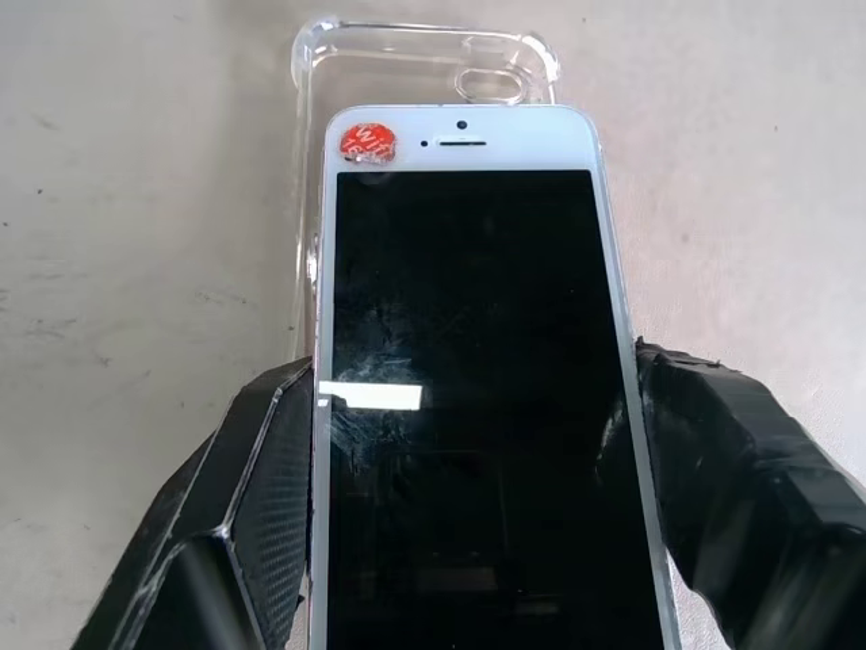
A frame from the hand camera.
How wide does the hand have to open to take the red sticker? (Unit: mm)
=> 10 mm
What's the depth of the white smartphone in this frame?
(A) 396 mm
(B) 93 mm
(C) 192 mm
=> B
